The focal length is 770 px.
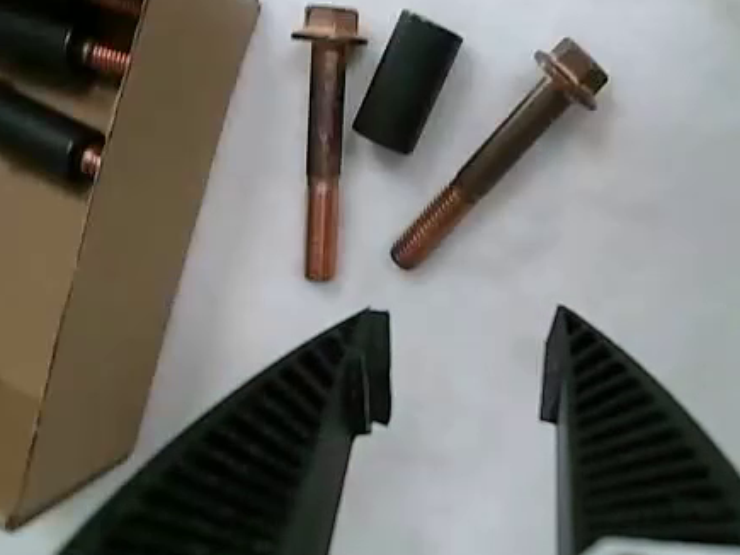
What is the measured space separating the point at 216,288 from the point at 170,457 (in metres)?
0.151

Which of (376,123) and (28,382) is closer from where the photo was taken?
(376,123)

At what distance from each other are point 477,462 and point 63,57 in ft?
0.573

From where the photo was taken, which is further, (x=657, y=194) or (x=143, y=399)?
(x=143, y=399)

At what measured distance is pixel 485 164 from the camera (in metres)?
0.206

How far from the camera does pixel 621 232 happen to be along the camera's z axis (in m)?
0.204

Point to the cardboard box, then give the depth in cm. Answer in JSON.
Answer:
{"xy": [140, 246], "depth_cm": 22.4}

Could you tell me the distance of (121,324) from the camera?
0.759 ft

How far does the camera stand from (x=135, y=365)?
0.247 metres

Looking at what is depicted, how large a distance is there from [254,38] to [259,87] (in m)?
0.015

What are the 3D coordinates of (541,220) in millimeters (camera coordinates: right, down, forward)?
(48, -16, 211)

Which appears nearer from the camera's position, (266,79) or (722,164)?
(722,164)

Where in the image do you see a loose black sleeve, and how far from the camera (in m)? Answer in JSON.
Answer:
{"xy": [407, 80], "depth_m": 0.205}

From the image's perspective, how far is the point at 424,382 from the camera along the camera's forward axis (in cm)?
22.8

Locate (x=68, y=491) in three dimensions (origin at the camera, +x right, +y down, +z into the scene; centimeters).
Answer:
(-8.8, 6.2, 23.9)

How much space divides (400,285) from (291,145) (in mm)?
54

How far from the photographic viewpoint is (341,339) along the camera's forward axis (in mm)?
127

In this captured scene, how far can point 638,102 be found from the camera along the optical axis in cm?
19.9

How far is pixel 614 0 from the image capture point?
0.198 m
